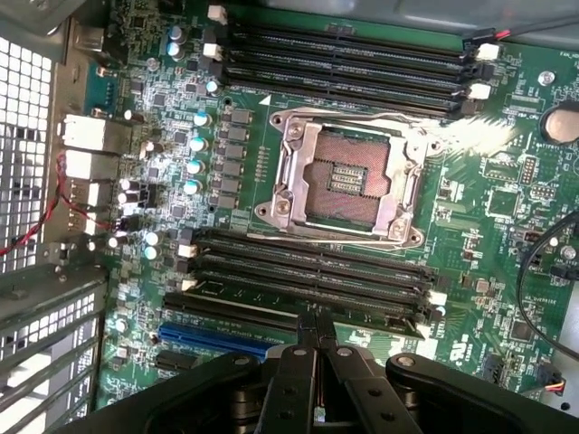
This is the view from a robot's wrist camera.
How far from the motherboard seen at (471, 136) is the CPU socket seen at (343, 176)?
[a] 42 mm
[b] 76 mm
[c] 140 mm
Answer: [b] 76 mm
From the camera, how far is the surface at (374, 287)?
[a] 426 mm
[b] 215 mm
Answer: [b] 215 mm
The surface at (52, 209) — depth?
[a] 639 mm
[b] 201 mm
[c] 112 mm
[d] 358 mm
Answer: [b] 201 mm
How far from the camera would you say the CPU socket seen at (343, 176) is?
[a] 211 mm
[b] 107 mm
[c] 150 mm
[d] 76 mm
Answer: [a] 211 mm
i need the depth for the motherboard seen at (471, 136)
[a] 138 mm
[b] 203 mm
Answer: [b] 203 mm
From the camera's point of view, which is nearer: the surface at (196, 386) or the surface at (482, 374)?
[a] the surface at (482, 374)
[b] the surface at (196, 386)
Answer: [b] the surface at (196, 386)
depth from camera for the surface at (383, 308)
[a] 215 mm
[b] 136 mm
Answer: [a] 215 mm
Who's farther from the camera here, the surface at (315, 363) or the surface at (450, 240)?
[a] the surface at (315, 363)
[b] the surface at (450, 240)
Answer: [b] the surface at (450, 240)
